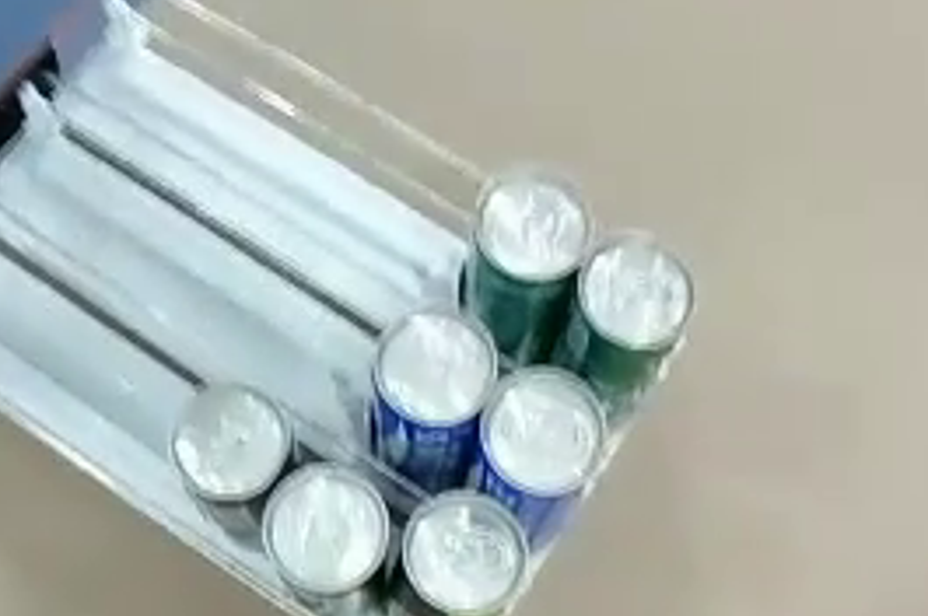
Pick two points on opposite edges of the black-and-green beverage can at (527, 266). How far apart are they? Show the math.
Real span ≈ 4.3 cm
Opposite edges: (475, 251), (572, 280)
Apparent span = √((572 − 475)² + (280 − 251)²) = 101 px
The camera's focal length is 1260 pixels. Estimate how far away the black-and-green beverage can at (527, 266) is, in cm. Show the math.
Depth = focal length × real span ÷ apparent span = 1260 × 4.3 ÷ 101 = 53.6 cm
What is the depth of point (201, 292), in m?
0.678
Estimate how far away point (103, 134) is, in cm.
71.0
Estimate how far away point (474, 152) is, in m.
0.701
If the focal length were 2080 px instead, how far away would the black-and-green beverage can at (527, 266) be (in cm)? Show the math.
Depth = focal length × real span ÷ apparent span = 2080 × 4.3 ÷ 101 = 88.6 cm
